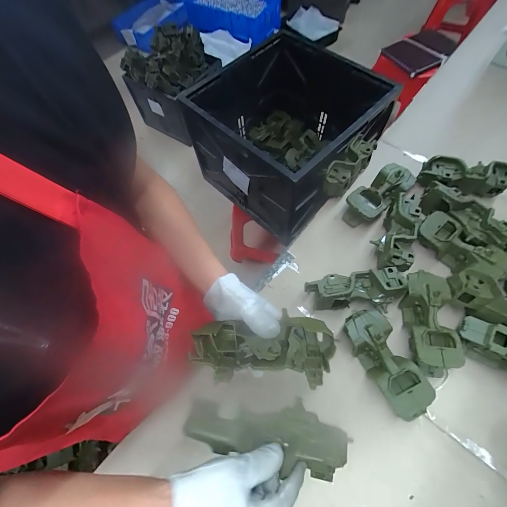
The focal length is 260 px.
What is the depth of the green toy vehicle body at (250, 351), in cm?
34.2
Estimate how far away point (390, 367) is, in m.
0.44
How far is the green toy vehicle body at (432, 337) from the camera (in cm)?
50.0
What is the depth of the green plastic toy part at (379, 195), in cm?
61.8
